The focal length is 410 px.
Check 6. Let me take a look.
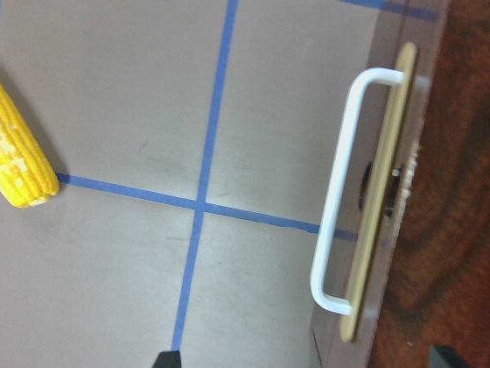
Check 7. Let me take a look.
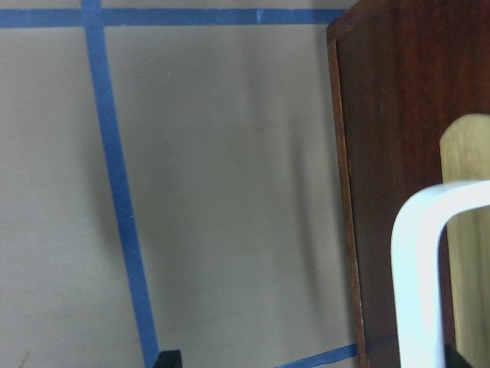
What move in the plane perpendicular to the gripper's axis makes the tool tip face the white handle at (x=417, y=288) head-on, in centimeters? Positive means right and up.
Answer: [3.6, 3.5]
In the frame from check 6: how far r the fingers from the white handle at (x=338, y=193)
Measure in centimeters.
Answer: 15.7
